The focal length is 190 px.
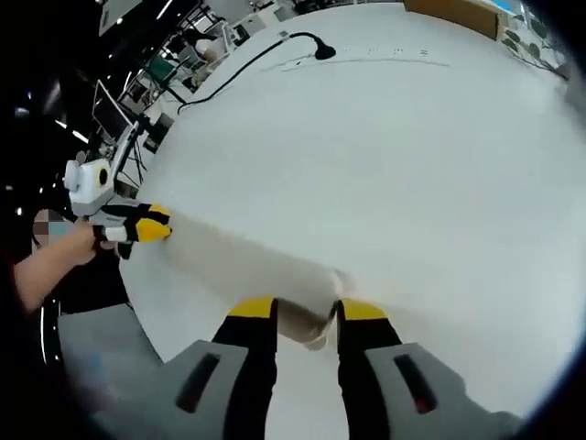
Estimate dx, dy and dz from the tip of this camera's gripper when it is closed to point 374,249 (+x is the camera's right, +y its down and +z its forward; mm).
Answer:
(44, -28, 13)

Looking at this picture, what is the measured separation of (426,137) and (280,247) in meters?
0.175

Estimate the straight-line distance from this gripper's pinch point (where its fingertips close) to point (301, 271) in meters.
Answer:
0.032

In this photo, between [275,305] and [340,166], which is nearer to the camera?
[275,305]

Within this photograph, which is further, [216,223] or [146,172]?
[146,172]

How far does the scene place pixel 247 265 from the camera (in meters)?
0.182

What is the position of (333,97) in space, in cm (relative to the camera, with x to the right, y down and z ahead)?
(3.9, -14.8, 21.3)

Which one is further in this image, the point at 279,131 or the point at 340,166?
the point at 279,131

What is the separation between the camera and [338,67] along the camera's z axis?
0.771 ft

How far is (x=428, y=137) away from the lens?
0.484ft

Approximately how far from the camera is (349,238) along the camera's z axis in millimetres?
152

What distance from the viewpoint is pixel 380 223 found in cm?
14.5

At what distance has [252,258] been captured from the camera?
0.183m

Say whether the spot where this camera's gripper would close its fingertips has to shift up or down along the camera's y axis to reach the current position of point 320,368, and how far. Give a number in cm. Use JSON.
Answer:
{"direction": "down", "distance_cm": 7.4}

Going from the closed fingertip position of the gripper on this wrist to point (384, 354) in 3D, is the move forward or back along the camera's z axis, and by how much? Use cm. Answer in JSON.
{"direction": "back", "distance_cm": 7.4}

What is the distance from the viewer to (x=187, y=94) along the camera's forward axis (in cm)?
153.2

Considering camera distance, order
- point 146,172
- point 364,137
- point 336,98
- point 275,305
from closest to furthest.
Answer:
point 275,305
point 364,137
point 336,98
point 146,172

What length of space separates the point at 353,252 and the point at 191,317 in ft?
0.720

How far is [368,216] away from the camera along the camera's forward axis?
0.496 ft

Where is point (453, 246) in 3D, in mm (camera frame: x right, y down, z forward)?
(115, 25, 114)

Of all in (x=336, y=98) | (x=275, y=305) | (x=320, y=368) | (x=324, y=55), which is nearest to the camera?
(x=275, y=305)

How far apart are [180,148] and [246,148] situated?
245mm

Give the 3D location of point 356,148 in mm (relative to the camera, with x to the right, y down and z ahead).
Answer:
(52, -64, 176)

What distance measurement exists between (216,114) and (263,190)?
0.265 meters

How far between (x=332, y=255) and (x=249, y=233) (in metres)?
0.091

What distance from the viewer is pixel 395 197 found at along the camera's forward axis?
14.6cm

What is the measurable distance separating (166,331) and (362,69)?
0.509m
